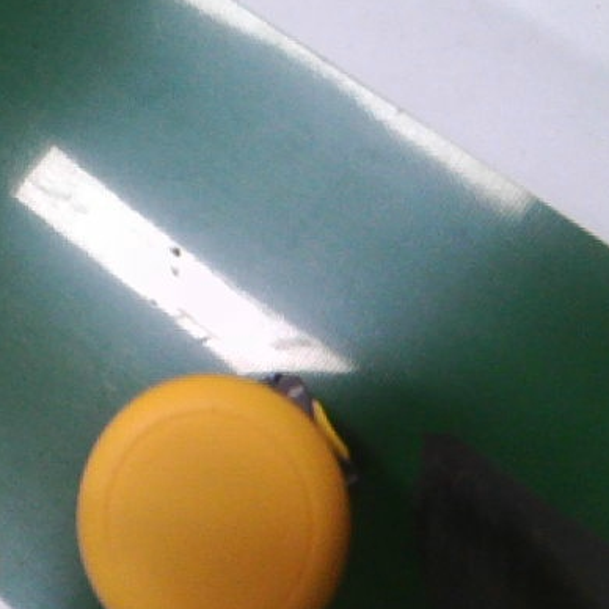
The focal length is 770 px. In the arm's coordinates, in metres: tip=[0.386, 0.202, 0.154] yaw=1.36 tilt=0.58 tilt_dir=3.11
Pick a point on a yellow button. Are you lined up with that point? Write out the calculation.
Yellow button: at (215, 499)
Spot straight below the gripper: (214, 504)
Error right in the picture ≈ 0.001 m
Error up in the picture ≈ 0.001 m
Picture right, in the arm's axes = (cos(yaw), sin(yaw)) = (cos(1.36), sin(1.36)) = (0.209, 0.978)
Picture up, in the arm's axes = (-sin(yaw), cos(yaw)) = (-0.978, 0.209)
Move = error right × picture right + error up × picture up = 0.001 × (0.209, 0.978) + 0.001 × (-0.978, 0.209) = (-0.001, 0.001) m
New position = tip + move = (0.386, 0.202) + (-0.001, 0.001) = (0.385, 0.203) m
Length of the move = √((-0.001)² + 0.001²) = 0.001 m
Lined up (within 0.02 m)? 0.001 < 0.02, so yes
